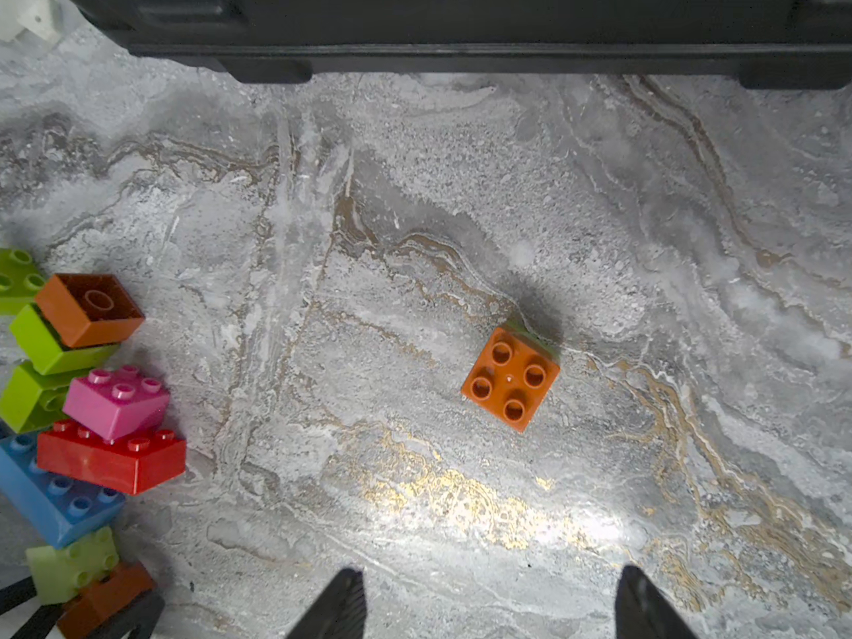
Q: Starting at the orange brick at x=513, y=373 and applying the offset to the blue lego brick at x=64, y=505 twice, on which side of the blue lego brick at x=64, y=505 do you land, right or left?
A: left
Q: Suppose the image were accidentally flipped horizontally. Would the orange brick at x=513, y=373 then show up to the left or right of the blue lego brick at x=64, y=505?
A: left
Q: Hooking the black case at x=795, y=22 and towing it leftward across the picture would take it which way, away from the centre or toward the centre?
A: toward the centre
